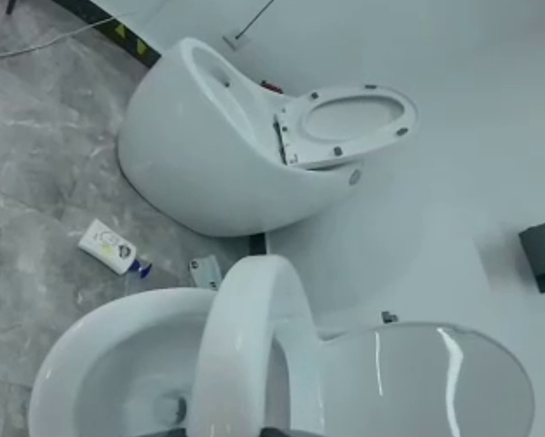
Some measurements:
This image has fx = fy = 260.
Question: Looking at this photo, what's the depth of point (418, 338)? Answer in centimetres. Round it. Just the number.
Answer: 47

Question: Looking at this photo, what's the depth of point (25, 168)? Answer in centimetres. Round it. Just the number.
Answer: 51

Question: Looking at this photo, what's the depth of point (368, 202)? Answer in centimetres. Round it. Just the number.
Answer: 108

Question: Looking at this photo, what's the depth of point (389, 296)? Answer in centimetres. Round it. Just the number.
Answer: 84

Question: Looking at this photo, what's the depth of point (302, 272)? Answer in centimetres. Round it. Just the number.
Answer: 107

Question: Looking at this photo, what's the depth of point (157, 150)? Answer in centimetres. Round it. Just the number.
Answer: 69

